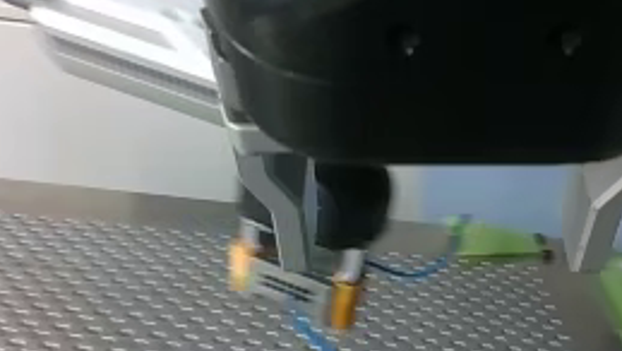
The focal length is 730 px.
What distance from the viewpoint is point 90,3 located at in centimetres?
24.6

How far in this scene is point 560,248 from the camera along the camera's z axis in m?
0.64

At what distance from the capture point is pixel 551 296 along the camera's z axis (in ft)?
1.84

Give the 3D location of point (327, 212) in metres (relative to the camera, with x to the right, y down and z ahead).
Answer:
(0.007, 0.016, 0.320)

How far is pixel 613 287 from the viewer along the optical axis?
587 mm

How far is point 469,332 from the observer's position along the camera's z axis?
1.668ft

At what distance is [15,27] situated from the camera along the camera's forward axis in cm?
108.1

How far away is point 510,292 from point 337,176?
30.1 cm

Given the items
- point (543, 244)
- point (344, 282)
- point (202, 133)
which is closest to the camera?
point (344, 282)

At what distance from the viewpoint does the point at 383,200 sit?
0.33 meters

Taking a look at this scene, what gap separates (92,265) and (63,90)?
62.1 cm

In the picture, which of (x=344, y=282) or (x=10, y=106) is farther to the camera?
(x=10, y=106)

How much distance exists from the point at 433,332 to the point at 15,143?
2.782ft

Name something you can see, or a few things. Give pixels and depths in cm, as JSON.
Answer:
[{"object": "connector", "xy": [291, 287], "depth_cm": 35.3}]

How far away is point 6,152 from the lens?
1.16 meters

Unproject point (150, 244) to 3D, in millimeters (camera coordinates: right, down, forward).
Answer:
(-126, 54, 589)

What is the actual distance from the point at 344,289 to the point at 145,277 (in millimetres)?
239

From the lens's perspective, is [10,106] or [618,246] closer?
[618,246]
